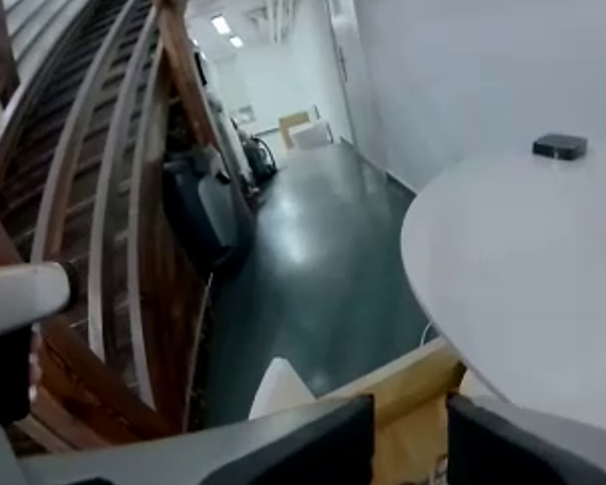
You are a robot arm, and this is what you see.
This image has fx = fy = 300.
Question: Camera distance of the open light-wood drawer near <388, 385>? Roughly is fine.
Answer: 30 centimeters

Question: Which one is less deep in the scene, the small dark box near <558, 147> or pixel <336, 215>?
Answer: The small dark box near <558, 147>

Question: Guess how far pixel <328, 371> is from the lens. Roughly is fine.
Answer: 107 centimeters

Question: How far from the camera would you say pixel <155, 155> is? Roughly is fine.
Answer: 158 centimeters

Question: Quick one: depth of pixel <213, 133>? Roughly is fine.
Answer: 223 centimeters

